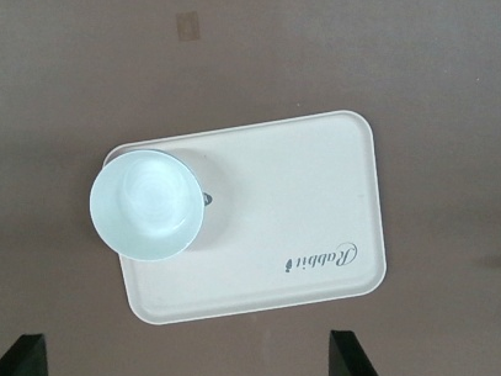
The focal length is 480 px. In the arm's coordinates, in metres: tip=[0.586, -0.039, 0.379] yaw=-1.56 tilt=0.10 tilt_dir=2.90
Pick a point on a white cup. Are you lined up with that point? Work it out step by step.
White cup: at (149, 201)
Going straight down, the gripper lands at: (219, 152)
Error right in the image ≈ -0.080 m
Error up in the image ≈ -0.051 m
Image right, in the arm's axes = (cos(yaw), sin(yaw)) = (cos(-1.56), sin(-1.56)) = (0.011, -1.000)
Image up, in the arm's axes = (-sin(yaw), cos(yaw)) = (1.000, 0.011)
Move = error right × image right + error up × image up = -0.080 × (0.011, -1.000) + (-0.051) × (1.000, 0.011) = (-0.052, 0.079) m
Goal = tip + move = (0.586, -0.039) + (-0.052, 0.079) = (0.534, 0.040) m
Distance to move = √((-0.052)² + 0.079²) = 0.095 m
Lined up (within 0.02 m)? 0.095 ≥ 0.02, so no
